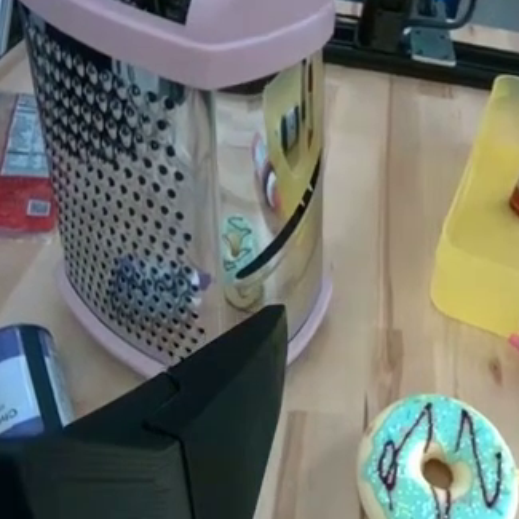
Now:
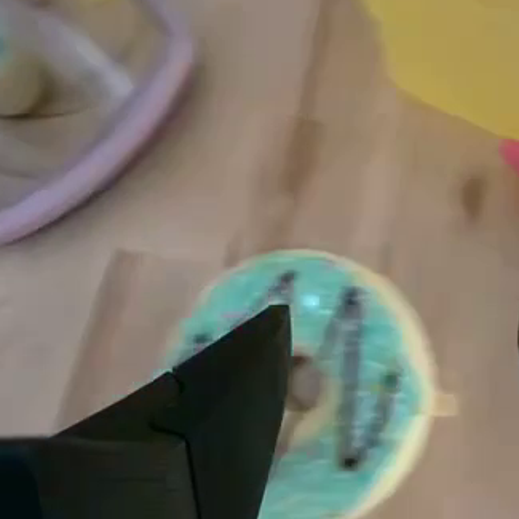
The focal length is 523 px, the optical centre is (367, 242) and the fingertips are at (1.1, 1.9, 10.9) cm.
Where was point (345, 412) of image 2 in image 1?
[480, 477]
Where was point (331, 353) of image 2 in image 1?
[459, 447]
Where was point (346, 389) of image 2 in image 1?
[476, 464]
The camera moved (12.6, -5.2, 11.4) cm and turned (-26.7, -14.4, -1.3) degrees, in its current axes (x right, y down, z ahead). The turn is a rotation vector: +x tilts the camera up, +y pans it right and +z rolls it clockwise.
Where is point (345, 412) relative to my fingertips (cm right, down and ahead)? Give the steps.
Same point in image 1: (480, 477)
Lens distortion: small
Corrected for the turn = (480, 477) rotated by (26.7, 14.4, 1.3) degrees = (610, 230)
Parallax in x = 610 - 345 = 265 px
Pixels from centre = 610 - 367 = 243 px
Depth = (focal length · move right - pixels from centre · move ahead) / parallax = (523 · 12.6 - 243 · 11.4) / 265 = (6589.8 - 2770.2) / 265 = 3819.6 / 265 = 14.4 cm
Right of the camera = (x - centre x) · depth / focal length = (345 - 367) · 14.4 / 523 = -0.6 cm
Down from the camera = (y - centre y) · depth / focal length = (412 - 242) · 14.4 / 523 = 4.7 cm
From the fingertips = (right, down, depth) - fingertips = (-0.6, 4.7, 14.4) - (1.1, 1.9, 10.9) = (-1.7, 2.8, 3.5) cm
Between the fingers? no
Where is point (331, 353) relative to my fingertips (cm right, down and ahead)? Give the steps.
Same point in image 1: (459, 447)
Lens distortion: small
Corrected for the turn = (459, 447) rotated by (26.7, 14.4, 1.3) degrees = (592, 201)
Parallax in x = 592 - 331 = 261 px
Pixels from centre = 592 - 367 = 225 px
Depth = (focal length · move right - pixels from centre · move ahead) / parallax = (523 · 12.6 - 225 · 11.4) / 261 = (6589.8 - 2565) / 261 = 4024.8 / 261 = 15.4 cm
Right of the camera = (x - centre x) · depth / focal length = (331 - 367) · 15.4 / 523 = -1.1 cm
Down from the camera = (y - centre y) · depth / focal length = (353 - 242) · 15.4 / 523 = 3.3 cm
From the fingertips = (right, down, depth) - fingertips = (-1.1, 3.3, 15.4) - (1.1, 1.9, 10.9) = (-2.2, 1.4, 4.5) cm
Between the fingers? no
